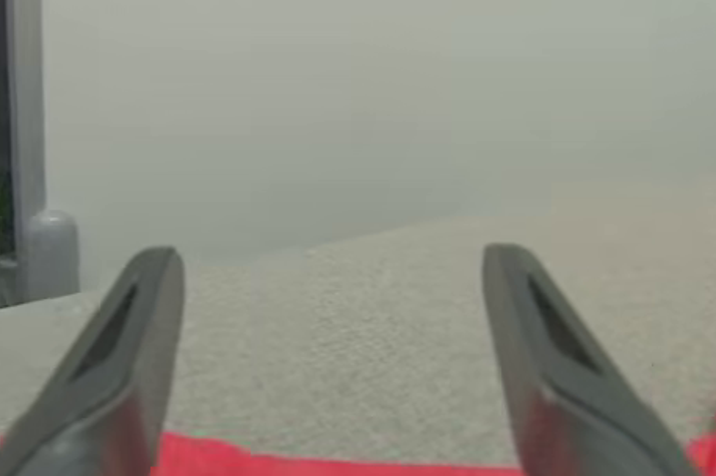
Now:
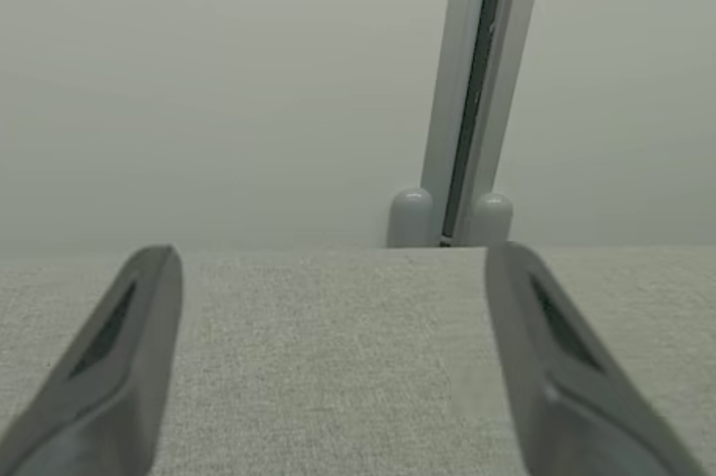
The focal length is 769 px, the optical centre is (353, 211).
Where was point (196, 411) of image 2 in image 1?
out of view
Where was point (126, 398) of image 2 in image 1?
on the gripper
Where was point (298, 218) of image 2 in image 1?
out of view
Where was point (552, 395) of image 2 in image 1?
on the gripper
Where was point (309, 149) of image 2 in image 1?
out of view
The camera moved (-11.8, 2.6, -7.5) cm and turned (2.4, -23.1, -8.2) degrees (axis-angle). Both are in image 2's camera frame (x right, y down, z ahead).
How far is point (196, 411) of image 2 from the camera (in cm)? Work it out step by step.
Same point in image 1: out of view, so can't triangulate
Depth by eye ≈ 26.4 cm
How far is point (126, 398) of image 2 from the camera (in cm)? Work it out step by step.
Same point in image 1: it moves with the camera, so can't triangulate
Depth by eye ≈ 7.9 cm
